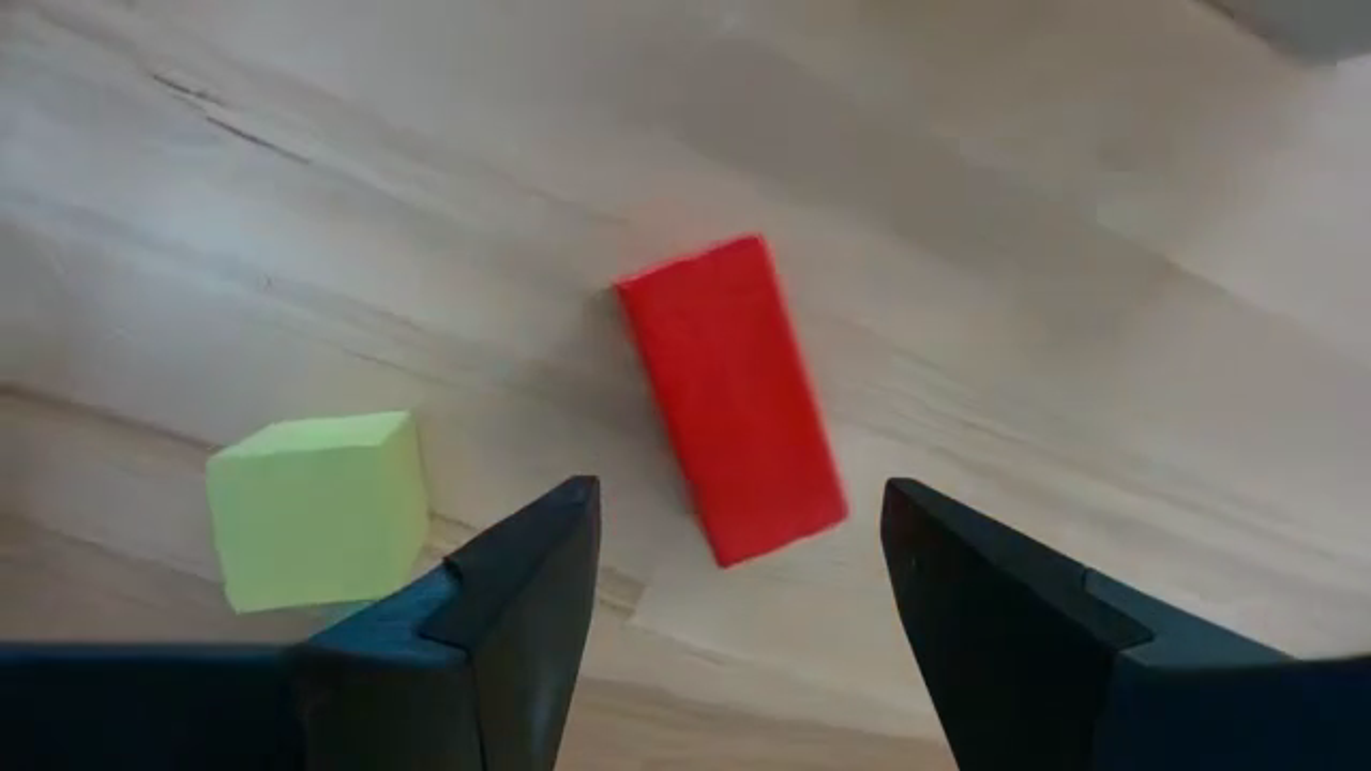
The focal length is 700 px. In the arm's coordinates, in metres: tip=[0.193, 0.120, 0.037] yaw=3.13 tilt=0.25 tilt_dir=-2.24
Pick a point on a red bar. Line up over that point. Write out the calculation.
Red bar: pixel (729, 397)
Where the gripper would land: (725, 473)
Offset right in the image ≈ 0.000 m
Offset up in the image ≈ 0.015 m
Image right, in the arm's axes = (cos(yaw), sin(yaw)) = (cos(3.13), sin(3.13)) = (-1.000, 0.012)
Image up, in the arm's axes = (-sin(yaw), cos(yaw)) = (-0.012, -1.000)
Move = offset right · image right + offset up · image up = 0.000 · (-1.000, 0.012) + 0.015 · (-0.012, -1.000) = (0.000, -0.015) m
Target = tip + move = (0.193, 0.120) + (0.000, -0.015) = (0.193, 0.105) m
Distance to move = √(0.000² + (-0.015)²) = 0.015 m
Lined up before the move (within 0.02 m)? 0.015 < 0.02, so yes
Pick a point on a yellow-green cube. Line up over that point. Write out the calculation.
Yellow-green cube: pixel (315, 508)
Where the gripper would land: (725, 473)
Offset right in the image ≈ -0.074 m
Offset up in the image ≈ -0.003 m
Image right, in the arm's axes = (cos(yaw), sin(yaw)) = (cos(3.13), sin(3.13)) = (-1.000, 0.012)
Image up, in the arm's axes = (-sin(yaw), cos(yaw)) = (-0.012, -1.000)
Move = offset right · image right + offset up · image up = -0.074 · (-1.000, 0.012) + (-0.003) · (-0.012, -1.000) = (0.074, 0.002) m
Target = tip + move = (0.193, 0.120) + (0.074, 0.002) = (0.267, 0.122) m
Distance to move = √(0.074² + 0.002²) = 0.074 m
Lined up before the move (within 0.02 m)? 0.074 ≥ 0.02, so no
